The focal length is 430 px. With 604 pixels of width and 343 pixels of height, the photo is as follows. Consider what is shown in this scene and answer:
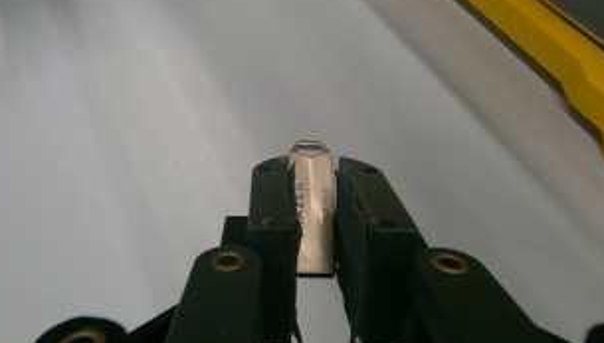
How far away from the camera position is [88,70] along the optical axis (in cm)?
21.0

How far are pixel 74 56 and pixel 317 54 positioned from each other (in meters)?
0.126

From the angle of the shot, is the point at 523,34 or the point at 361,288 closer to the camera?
the point at 361,288

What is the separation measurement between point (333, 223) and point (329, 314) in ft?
0.235

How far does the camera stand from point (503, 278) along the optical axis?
16.1 centimetres

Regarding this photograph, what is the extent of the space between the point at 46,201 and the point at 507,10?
0.216m

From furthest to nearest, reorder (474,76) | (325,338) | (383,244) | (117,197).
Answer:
1. (474,76)
2. (117,197)
3. (325,338)
4. (383,244)

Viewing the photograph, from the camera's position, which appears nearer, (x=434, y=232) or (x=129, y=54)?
(x=434, y=232)

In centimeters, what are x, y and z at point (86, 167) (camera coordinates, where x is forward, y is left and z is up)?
(18.5, 9.6, 0.2)

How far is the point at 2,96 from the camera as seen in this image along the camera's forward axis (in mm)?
203

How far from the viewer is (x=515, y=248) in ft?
0.543

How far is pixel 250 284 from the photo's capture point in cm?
6.1

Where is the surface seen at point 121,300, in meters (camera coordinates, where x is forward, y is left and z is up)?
(0.159, 0.068, -0.049)

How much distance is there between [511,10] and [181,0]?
0.163 metres

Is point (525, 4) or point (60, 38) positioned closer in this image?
point (525, 4)

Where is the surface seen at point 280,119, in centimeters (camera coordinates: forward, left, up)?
(19.3, 1.0, 2.3)

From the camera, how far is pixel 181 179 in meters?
0.181

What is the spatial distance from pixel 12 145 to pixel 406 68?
18.7cm

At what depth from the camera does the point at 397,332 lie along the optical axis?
73mm

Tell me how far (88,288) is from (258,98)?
10.8 cm

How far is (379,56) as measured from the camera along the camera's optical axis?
208mm

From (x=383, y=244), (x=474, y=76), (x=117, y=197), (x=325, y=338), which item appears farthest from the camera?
(x=474, y=76)

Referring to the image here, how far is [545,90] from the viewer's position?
0.643 ft
